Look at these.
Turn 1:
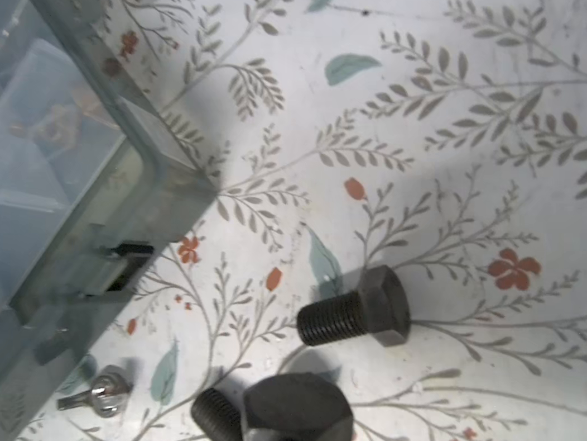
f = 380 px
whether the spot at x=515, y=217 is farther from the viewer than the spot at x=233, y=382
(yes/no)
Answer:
no
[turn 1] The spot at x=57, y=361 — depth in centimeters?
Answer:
Looks like 18.0 cm.
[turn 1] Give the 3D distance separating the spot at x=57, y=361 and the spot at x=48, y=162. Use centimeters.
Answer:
The distance is about 8.9 cm.
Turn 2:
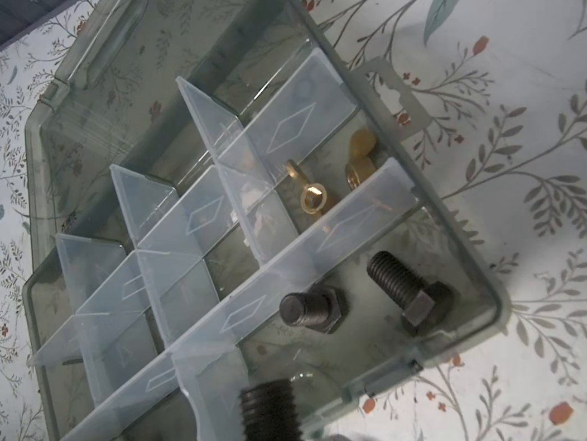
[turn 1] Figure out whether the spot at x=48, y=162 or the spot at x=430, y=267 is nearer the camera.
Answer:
The spot at x=430, y=267, it seems.
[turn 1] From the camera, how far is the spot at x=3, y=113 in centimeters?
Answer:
It's 15.3 cm away.
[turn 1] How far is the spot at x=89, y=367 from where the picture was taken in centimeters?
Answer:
Around 20.1 cm.
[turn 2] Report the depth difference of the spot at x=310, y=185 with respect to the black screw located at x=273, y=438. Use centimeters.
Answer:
13.7 cm behind.
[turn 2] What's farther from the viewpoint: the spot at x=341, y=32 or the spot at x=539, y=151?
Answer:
The spot at x=341, y=32 is the more distant one.
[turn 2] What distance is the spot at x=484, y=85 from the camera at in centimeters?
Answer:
The camera is 19.2 cm from the spot at x=484, y=85.
